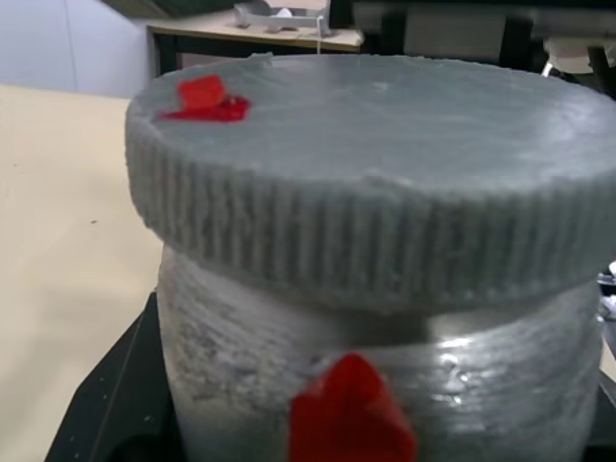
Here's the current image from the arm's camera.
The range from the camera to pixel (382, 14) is 0.12 m.
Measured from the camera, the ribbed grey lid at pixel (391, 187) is 0.05 m away.
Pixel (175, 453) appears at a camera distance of 0.06 m.
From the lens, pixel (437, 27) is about 0.12 m away.
